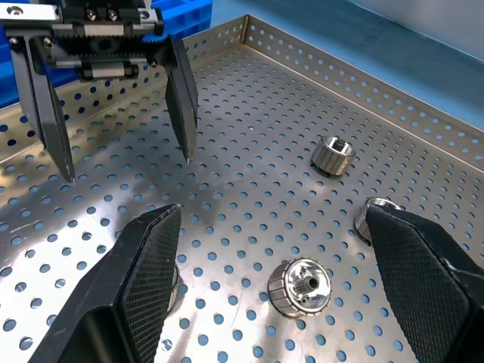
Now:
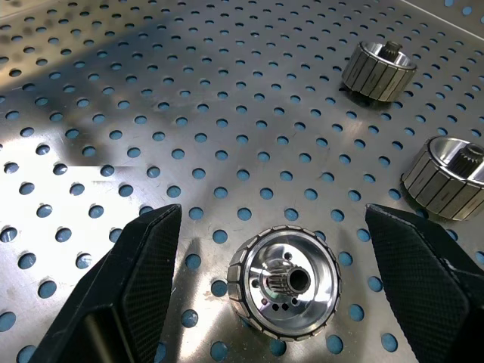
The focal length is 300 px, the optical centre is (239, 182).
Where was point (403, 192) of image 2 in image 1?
[355, 231]
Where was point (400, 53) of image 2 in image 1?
[346, 144]
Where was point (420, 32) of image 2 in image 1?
[354, 121]
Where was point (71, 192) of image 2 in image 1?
hidden
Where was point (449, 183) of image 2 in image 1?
hidden
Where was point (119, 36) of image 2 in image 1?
[162, 134]
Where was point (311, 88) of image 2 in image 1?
[293, 166]
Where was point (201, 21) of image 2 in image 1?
[214, 120]
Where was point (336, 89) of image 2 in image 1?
[309, 165]
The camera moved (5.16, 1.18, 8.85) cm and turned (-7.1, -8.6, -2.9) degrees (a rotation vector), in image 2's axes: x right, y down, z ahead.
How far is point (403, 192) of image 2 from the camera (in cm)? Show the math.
Match in image 1: (355, 231)
Lens distortion: small
Without the rotation = (355, 231) rotated by (7.1, 8.6, 2.9) degrees = (406, 203)
Disparity in y = 203 - 192 = 11 px
Pixels from centre = 203 - 182 = 21 px
Depth = (focal length · move down - pixels from centre · move ahead) / disparity = (300 · 1.18 - 21 · 8.85) / 11 = (354 - 185.85) / 11 = 168.15 / 11 = 15.3 cm
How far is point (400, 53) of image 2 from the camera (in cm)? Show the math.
Match in image 1: (346, 144)
Lens distortion: small
Without the rotation = (346, 144) rotated by (7.1, 8.6, 2.9) degrees = (406, 109)
Disparity in y = 109 - 53 = 56 px
Pixels from centre = 109 - 182 = -73 px
Depth = (focal length · move down - pixels from centre · move ahead) / disparity = (300 · 1.18 - (-73) · 8.85) / 56 = (354 - (-646.05)) / 56 = 1000.05 / 56 = 17.9 cm
